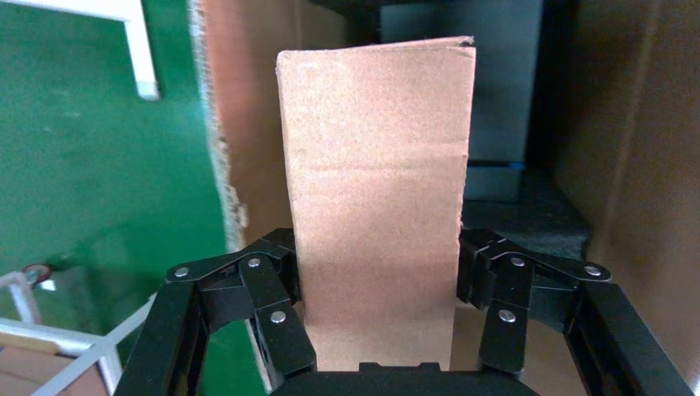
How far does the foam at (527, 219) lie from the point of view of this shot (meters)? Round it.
0.38 meters

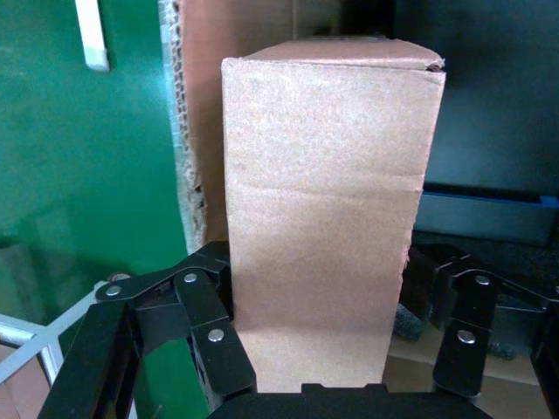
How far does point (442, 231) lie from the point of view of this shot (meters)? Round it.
0.37 meters

